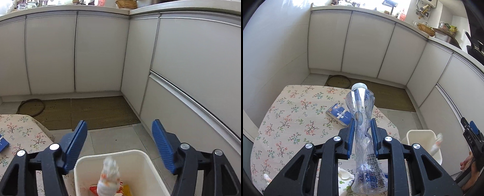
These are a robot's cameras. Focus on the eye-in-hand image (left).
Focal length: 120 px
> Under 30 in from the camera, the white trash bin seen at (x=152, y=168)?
Yes.
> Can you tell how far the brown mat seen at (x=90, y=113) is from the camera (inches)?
About 36.6 in.
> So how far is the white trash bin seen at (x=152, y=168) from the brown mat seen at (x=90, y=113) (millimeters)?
About 701 mm.
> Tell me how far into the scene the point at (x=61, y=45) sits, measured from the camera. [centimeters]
About 77.2 cm.
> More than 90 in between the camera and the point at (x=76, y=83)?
No.
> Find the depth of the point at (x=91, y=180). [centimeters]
About 36.8 cm.
